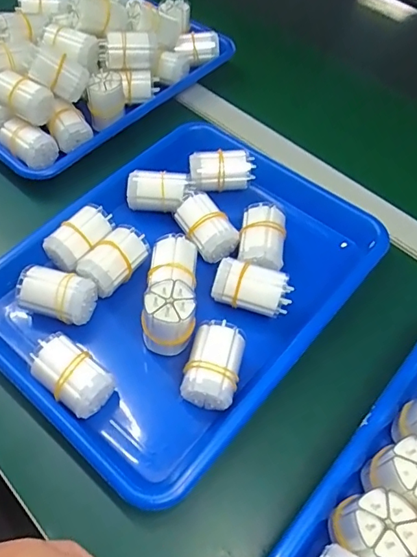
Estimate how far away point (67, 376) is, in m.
0.353
